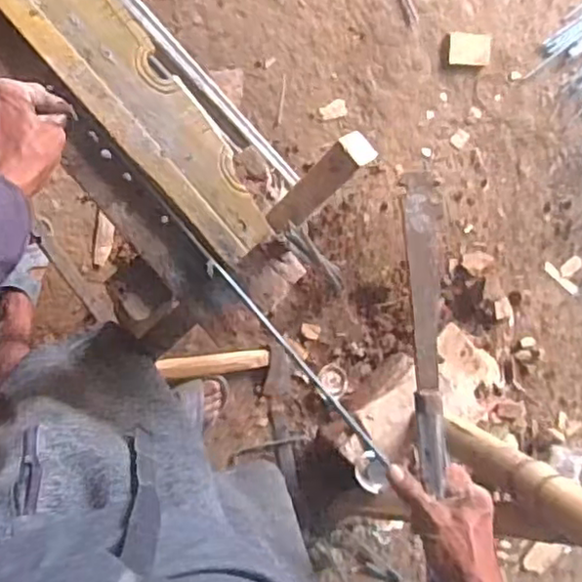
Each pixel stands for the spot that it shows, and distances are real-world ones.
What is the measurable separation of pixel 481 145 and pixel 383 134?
0.251m

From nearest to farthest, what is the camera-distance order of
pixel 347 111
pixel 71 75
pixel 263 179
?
pixel 71 75 → pixel 263 179 → pixel 347 111

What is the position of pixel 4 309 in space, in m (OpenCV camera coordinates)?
(-0.551, 0.034, 1.213)

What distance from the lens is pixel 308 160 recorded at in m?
1.431

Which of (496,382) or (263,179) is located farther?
(496,382)

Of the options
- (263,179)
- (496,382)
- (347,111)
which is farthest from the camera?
(496,382)

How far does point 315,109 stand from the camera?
1418 millimetres

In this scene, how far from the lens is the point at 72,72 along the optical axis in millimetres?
575

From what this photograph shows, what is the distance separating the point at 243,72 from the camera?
1375 mm

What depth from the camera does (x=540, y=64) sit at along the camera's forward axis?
1.537m

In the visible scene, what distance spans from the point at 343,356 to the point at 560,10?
97.6 cm

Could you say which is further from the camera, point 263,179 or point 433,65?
point 433,65

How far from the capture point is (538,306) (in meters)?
1.611

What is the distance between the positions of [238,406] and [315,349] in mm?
214

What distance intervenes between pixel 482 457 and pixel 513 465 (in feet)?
0.219

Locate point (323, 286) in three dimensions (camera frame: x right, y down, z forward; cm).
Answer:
(7.1, -1.2, 145.1)

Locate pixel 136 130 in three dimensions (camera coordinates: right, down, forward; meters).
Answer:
(-0.148, -0.154, 0.598)

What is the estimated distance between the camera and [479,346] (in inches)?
61.35

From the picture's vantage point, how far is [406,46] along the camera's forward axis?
1.439 metres

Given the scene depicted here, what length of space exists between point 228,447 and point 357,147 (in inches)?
38.09

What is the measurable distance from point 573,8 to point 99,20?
4.485ft

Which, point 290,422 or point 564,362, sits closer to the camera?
point 290,422

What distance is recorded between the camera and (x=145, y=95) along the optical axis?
1.958 ft
